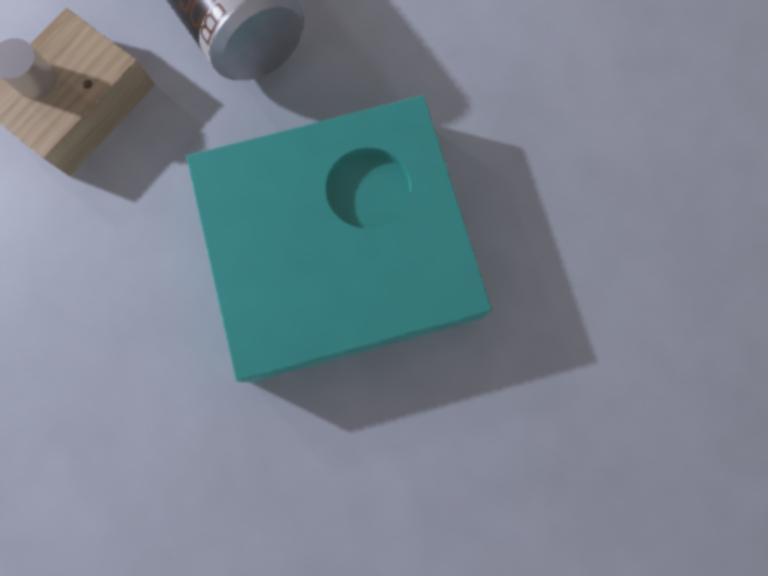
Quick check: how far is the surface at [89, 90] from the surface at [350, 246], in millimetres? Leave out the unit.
154
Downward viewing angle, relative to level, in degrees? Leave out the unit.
79
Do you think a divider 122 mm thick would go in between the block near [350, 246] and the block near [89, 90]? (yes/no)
no
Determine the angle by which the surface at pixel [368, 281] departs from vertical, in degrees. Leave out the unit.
90
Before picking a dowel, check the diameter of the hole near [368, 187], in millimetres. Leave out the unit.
40
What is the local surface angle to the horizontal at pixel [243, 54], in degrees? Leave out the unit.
90
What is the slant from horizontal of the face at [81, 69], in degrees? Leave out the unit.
0
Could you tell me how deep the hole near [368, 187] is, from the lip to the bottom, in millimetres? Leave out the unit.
7
